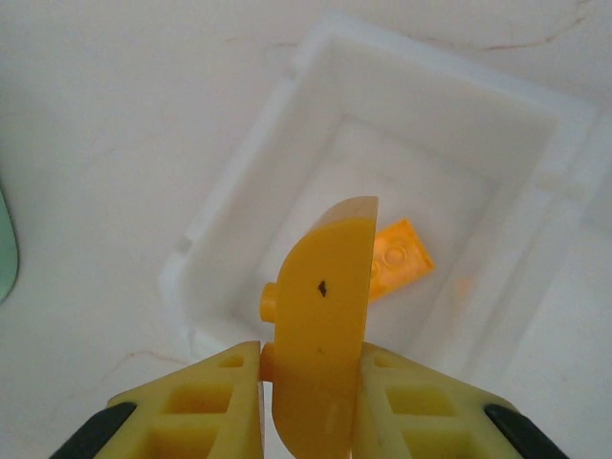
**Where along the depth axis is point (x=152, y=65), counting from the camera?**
About 0.275 m from the camera.

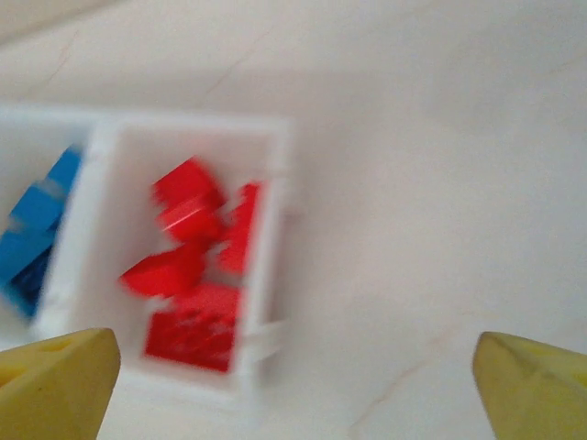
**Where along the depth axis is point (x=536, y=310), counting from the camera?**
About 0.228 m from the camera.

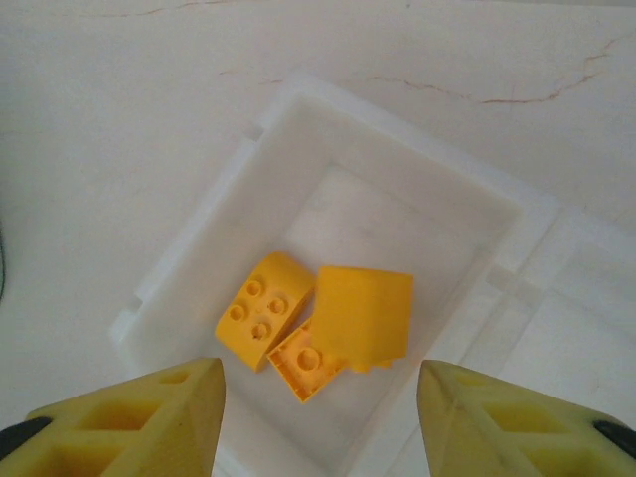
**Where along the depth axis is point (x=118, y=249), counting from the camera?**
About 0.260 m from the camera.

